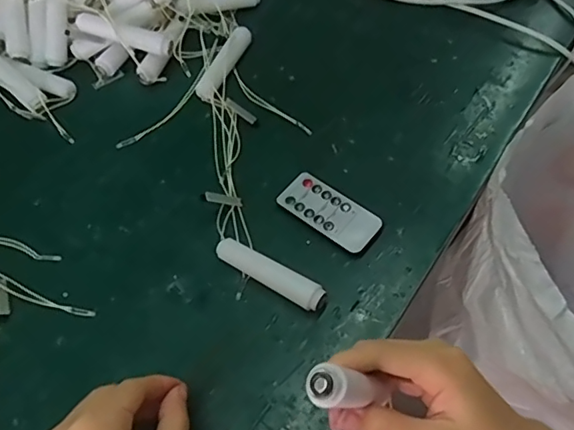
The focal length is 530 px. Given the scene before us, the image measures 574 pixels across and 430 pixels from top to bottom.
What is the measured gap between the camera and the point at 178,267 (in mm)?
417

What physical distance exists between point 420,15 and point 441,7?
1.11 inches

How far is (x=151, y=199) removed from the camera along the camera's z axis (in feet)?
1.501

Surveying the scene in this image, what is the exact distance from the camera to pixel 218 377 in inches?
14.37

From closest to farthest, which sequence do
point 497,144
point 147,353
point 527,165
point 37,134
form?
point 147,353, point 497,144, point 37,134, point 527,165

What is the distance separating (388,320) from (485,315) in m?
0.129

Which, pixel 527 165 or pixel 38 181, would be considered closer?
pixel 38 181

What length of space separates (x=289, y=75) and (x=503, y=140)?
0.699 ft

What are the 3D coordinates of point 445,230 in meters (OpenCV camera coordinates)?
(0.124, 0.012, 0.407)

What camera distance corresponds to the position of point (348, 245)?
403 millimetres

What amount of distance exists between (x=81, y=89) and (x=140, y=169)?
0.423ft

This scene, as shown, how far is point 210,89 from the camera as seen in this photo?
1.650ft

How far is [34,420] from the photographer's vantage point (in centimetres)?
36.4

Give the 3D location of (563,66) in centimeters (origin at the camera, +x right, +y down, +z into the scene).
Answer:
(28.0, -15.1, 51.5)

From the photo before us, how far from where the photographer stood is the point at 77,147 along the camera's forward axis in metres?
0.496

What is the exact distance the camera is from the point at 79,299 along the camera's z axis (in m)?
0.412

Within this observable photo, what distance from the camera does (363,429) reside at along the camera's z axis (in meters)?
0.279

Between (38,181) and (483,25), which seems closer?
(38,181)

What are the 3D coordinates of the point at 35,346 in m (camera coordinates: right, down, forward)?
(-0.179, 0.094, 0.395)

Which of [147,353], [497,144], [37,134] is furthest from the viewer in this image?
[37,134]

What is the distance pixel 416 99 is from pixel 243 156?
171 millimetres

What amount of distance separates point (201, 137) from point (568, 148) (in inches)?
17.77

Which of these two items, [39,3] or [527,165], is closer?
[39,3]
